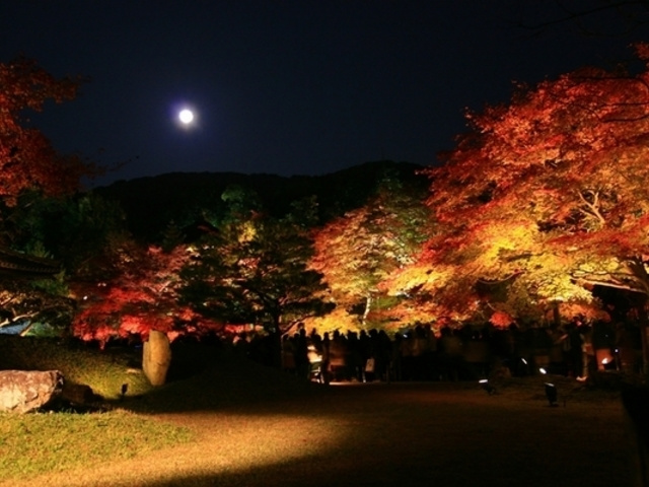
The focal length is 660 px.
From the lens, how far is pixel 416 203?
25.0 metres

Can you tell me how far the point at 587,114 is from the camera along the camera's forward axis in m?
13.4

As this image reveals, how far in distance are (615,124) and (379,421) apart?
7.12m

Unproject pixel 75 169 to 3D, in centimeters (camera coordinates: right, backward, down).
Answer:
(-591, -1577, -174)

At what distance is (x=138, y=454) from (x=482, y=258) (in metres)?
9.10

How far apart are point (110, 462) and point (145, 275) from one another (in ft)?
47.9

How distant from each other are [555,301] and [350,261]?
789 cm

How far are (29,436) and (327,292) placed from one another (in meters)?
14.3

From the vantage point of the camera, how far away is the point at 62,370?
1753 centimetres

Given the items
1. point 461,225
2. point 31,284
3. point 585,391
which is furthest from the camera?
point 31,284

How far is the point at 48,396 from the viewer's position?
38.1ft

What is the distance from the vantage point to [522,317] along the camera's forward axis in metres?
21.5

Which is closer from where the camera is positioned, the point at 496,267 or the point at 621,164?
the point at 621,164

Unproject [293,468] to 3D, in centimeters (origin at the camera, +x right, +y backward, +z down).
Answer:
(-37, -790, 267)

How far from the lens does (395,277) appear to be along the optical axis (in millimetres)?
20344

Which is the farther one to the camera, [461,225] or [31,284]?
[31,284]

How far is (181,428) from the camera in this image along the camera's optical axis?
11.4 meters

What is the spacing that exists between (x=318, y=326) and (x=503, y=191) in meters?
12.2

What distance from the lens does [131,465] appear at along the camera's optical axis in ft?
27.7

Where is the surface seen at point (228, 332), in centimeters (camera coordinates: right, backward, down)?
(-347, -2408, 321)

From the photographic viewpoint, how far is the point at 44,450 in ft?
29.3

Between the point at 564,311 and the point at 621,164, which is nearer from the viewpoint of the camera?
the point at 621,164

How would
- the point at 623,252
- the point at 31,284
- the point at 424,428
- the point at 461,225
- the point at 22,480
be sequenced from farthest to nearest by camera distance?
the point at 31,284 → the point at 461,225 → the point at 623,252 → the point at 424,428 → the point at 22,480
